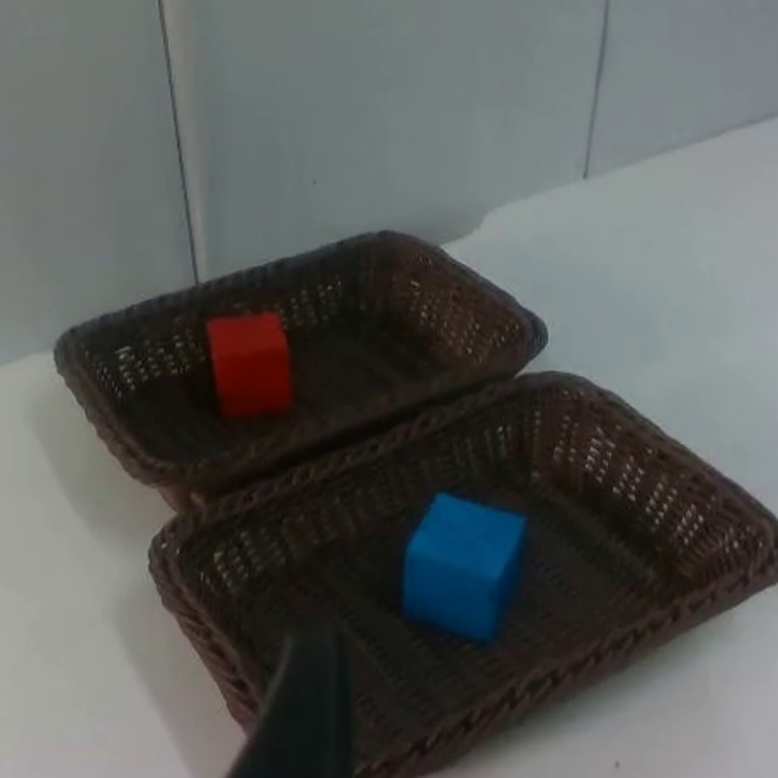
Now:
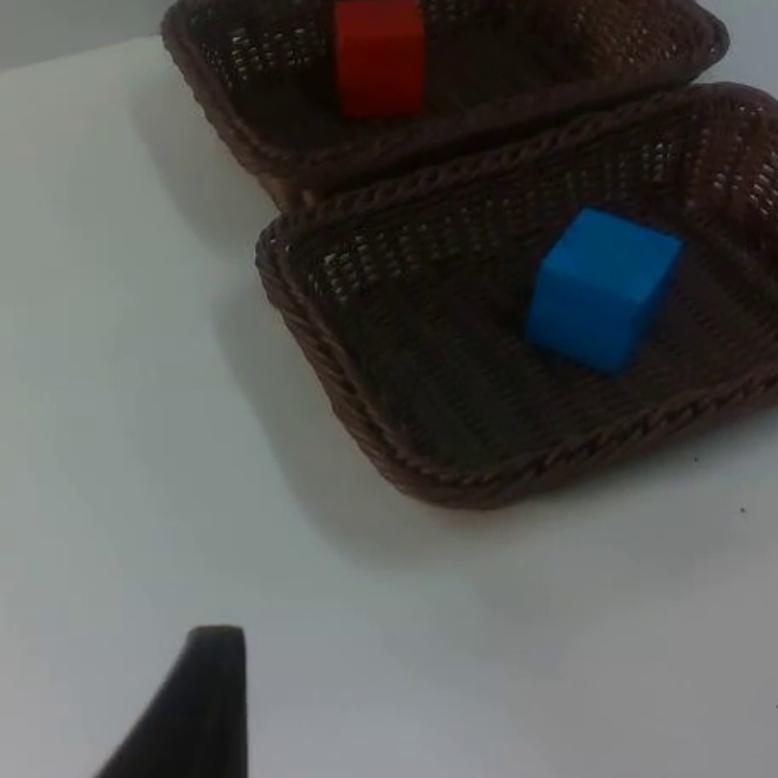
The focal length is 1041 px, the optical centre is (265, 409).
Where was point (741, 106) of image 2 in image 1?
[565, 391]
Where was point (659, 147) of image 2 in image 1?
[500, 430]
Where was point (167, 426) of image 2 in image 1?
[74, 735]
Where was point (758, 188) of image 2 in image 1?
[591, 459]
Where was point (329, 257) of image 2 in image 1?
[218, 554]
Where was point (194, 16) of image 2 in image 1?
[83, 341]
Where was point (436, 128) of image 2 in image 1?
[303, 430]
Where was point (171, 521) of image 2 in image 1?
out of view
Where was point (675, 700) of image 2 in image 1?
out of view
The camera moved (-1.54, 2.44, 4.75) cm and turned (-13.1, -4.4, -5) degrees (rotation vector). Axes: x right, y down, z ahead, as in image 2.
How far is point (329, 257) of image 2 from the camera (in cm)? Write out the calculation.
Same point in image 1: (218, 554)
Lens distortion: small
Without the rotation = (218, 554) rotated by (13.1, 4.4, 5) degrees = (296, 314)
Shift in y = 314 - 257 = 57 px
Pixels from centre = 314 - 409 = -95 px
Depth = (focal length · move down - pixels from centre · move ahead) / shift = (1041 · 2.44 - (-95) · 4.75) / 57 = (2540.04 - (-451.25)) / 57 = 2991.29 / 57 = 52.5 cm
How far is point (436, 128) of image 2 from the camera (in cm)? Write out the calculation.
Same point in image 1: (303, 430)
Lens distortion: small
Without the rotation = (303, 430) rotated by (13.1, 4.4, 5) degrees = (394, 195)
Shift in y = 195 - 128 = 67 px
Pixels from centre = 195 - 409 = -214 px
Depth = (focal length · move down - pixels from centre · move ahead) / shift = (1041 · 2.44 - (-214) · 4.75) / 67 = (2540.04 - (-1016.5)) / 67 = 3556.54 / 67 = 53.1 cm
